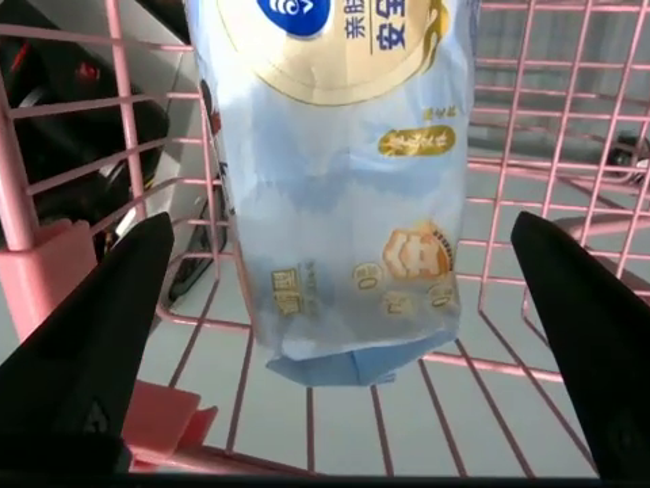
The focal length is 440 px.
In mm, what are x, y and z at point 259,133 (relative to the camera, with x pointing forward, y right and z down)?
(112, -17, -28)

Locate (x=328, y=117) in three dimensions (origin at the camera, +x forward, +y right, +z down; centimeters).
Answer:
(11.3, 0.1, -3.2)

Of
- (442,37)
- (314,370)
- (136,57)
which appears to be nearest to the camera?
(442,37)

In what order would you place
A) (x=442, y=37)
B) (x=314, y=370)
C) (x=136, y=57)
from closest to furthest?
1. (x=442, y=37)
2. (x=314, y=370)
3. (x=136, y=57)

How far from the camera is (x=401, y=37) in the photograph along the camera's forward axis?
10.8 cm

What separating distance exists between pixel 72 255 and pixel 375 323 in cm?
9.9

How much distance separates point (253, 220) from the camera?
0.121 m

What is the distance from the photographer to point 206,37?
0.105 m

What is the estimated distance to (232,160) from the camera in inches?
4.53

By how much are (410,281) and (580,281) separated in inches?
1.71

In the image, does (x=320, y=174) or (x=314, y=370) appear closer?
(x=320, y=174)

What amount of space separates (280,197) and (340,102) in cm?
2.9

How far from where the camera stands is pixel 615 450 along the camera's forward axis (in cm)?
8.8

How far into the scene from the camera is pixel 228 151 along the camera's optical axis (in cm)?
11.4

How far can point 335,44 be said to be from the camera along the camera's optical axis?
107 mm

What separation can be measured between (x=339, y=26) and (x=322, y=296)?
72mm

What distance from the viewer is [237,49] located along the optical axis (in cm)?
10.5

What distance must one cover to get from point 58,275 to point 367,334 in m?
0.097

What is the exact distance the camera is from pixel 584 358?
0.104 metres

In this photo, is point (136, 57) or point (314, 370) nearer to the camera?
point (314, 370)

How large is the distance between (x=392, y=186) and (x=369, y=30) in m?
0.039

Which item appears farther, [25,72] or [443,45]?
[25,72]

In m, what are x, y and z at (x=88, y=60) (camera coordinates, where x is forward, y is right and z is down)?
(0.579, -0.317, -0.246)
